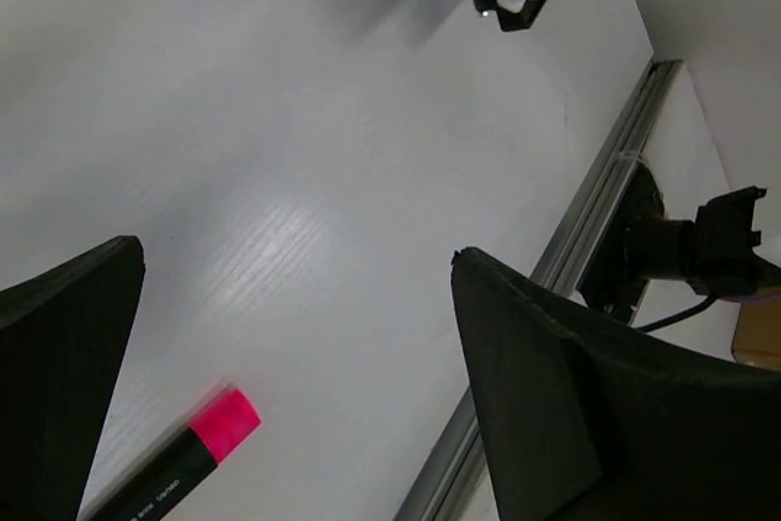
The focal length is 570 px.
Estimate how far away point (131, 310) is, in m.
0.146
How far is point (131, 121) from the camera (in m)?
0.292
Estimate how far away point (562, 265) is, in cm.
54.8
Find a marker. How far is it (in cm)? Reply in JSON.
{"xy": [202, 444], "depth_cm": 29.3}
